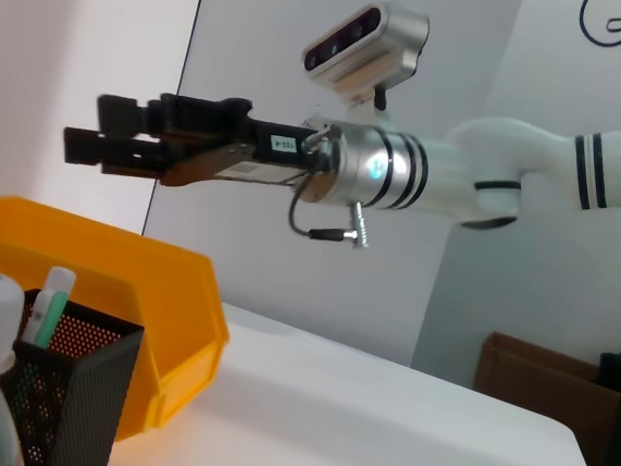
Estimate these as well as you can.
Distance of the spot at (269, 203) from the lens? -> 881 millimetres
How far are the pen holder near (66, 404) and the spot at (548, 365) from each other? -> 2594 millimetres
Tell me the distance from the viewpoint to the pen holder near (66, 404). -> 310 millimetres
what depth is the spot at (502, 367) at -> 2398 millimetres
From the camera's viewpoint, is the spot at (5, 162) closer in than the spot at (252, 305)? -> yes
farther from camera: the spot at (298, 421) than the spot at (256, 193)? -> no
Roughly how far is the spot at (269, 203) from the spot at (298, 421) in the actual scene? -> 373 millimetres
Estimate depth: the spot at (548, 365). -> 2638 millimetres
